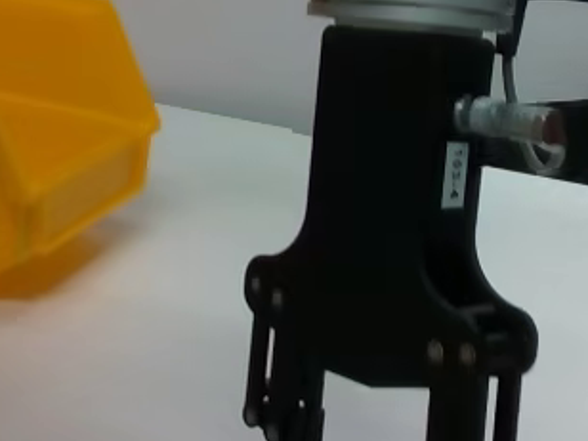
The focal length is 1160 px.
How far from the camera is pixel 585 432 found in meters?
0.476

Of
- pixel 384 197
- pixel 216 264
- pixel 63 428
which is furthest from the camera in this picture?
pixel 216 264

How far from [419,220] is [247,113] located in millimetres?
617

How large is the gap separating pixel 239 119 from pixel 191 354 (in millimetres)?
412

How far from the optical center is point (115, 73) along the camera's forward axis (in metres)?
0.585

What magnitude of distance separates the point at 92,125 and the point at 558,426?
0.272 m

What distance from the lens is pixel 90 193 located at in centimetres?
53.7

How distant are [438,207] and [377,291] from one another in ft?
0.086

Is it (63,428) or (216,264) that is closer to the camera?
(63,428)

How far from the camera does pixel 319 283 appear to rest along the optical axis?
295 millimetres

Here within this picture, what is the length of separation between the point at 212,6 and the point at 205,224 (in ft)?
0.884

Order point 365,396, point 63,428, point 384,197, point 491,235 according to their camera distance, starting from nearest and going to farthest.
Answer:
point 384,197, point 63,428, point 365,396, point 491,235

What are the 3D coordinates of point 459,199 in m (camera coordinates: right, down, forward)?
(0.040, -0.005, 0.279)

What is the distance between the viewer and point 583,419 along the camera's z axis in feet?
1.594

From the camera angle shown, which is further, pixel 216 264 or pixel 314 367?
pixel 216 264

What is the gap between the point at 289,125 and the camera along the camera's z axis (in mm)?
880

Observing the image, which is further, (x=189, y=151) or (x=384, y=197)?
(x=189, y=151)

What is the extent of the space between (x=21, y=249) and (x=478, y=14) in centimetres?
28.2

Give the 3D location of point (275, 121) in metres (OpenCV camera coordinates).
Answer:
(-0.014, -0.076, 0.881)

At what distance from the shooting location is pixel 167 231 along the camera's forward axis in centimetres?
62.0

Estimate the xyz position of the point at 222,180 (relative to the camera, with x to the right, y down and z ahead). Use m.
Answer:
(-0.044, -0.025, 0.710)

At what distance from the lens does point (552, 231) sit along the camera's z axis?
70.0cm

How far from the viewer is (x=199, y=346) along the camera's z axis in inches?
19.69
